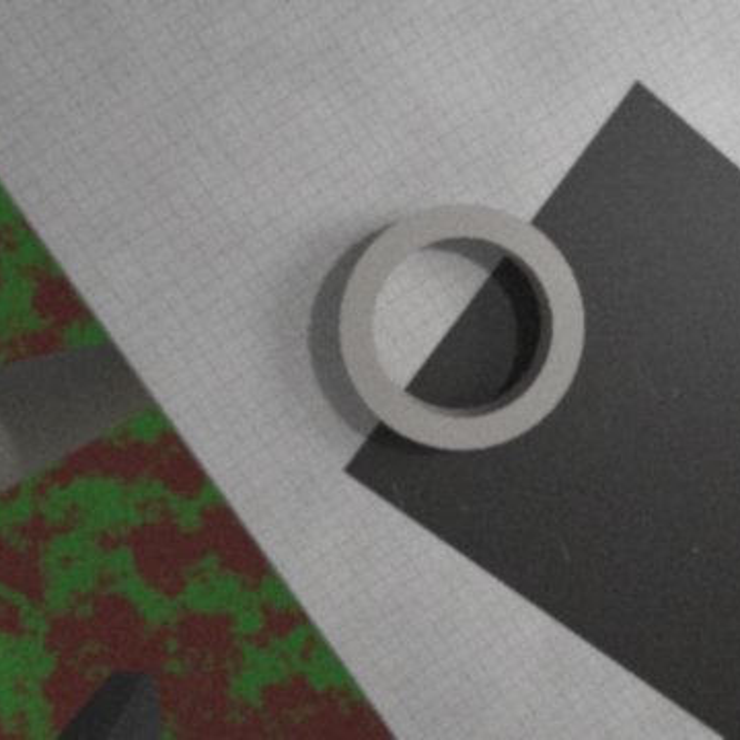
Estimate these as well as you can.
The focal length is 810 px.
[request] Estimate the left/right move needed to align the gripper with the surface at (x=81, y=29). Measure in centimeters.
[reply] It's 16.0 cm left.
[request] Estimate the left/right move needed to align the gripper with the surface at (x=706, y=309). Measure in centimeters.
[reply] It's 10.7 cm right.
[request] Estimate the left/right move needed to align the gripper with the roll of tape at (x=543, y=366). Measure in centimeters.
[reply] It's 3.0 cm right.
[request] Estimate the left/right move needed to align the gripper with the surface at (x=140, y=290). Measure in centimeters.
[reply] It's 14.2 cm left.
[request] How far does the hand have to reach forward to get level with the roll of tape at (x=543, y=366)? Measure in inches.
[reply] 8.6 in.
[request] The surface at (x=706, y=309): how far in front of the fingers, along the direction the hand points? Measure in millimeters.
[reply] The surface at (x=706, y=309) is 257 mm ahead.
